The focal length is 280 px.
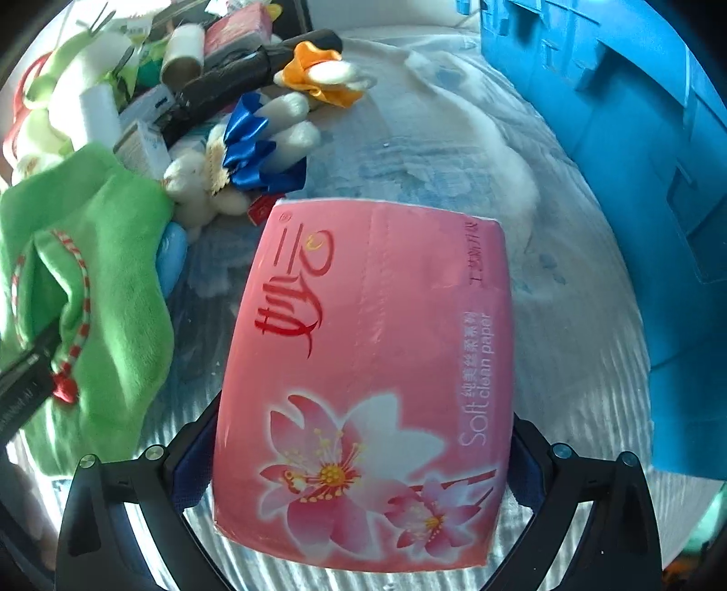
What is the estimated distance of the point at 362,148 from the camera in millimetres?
160

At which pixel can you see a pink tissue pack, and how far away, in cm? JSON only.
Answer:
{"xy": [373, 364], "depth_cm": 7.4}

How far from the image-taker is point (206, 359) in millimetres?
121

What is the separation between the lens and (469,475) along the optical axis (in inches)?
2.43

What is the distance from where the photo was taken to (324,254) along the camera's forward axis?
87 millimetres

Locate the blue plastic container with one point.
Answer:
[614,137]

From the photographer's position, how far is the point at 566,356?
103 mm

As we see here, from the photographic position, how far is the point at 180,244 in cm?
12.5

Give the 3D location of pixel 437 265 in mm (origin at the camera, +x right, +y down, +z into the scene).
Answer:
(25, -14, 84)

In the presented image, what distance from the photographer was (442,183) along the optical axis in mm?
142

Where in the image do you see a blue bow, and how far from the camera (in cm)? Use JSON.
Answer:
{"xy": [246, 150], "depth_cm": 12.0}

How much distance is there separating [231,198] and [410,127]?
0.128 metres

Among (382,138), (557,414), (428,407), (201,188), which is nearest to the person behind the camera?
(428,407)

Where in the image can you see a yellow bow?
(306, 58)

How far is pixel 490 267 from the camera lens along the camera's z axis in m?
0.083

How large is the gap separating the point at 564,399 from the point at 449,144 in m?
0.162

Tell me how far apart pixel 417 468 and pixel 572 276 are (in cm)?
12.4

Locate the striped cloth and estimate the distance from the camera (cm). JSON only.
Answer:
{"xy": [568, 341], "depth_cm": 10.5}

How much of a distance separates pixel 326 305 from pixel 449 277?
3.8 centimetres

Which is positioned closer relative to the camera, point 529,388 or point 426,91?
point 529,388

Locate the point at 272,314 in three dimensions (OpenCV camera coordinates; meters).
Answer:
(-0.025, 0.001, 0.081)

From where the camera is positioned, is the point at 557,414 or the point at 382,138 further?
the point at 382,138
